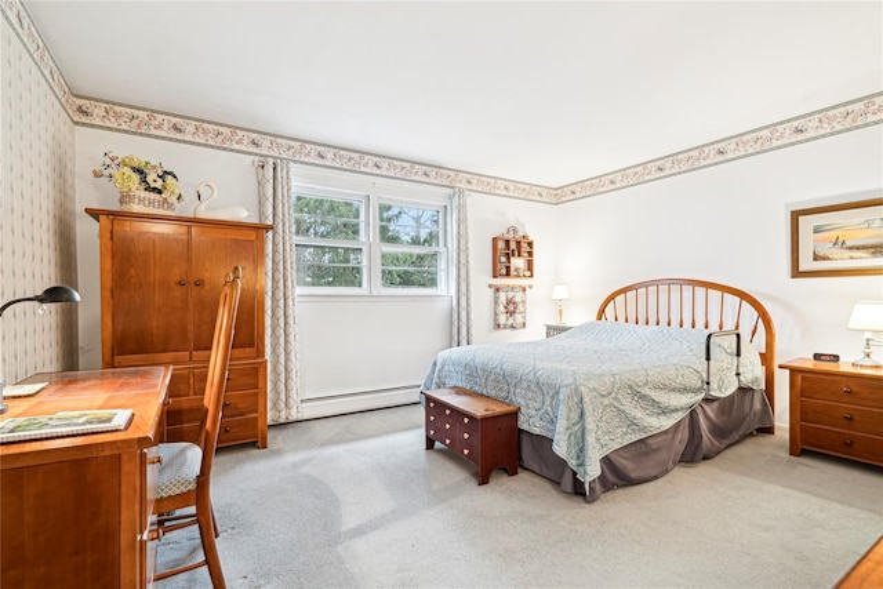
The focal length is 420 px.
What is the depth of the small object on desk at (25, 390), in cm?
157.4
